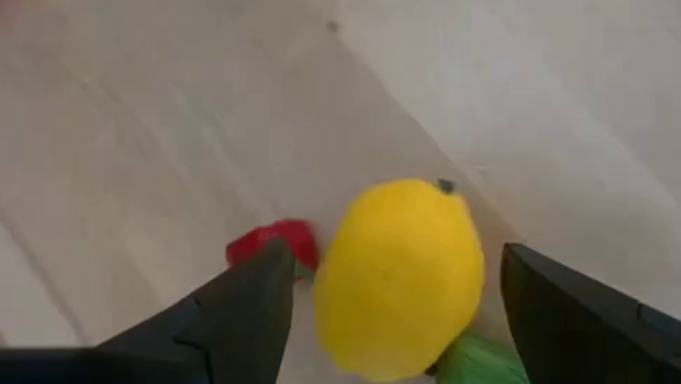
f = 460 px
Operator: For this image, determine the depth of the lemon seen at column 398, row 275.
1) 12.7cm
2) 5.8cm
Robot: 1) 12.7cm
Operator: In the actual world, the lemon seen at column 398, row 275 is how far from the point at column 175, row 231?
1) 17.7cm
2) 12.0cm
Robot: 2) 12.0cm
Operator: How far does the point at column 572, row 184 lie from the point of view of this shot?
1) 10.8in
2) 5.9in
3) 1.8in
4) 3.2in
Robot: 2) 5.9in
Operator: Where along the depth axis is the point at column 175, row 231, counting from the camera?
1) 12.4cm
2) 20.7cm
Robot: 2) 20.7cm
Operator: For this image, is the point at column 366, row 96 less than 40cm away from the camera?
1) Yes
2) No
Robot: 1) Yes
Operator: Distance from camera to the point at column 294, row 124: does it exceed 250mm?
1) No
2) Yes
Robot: 1) No
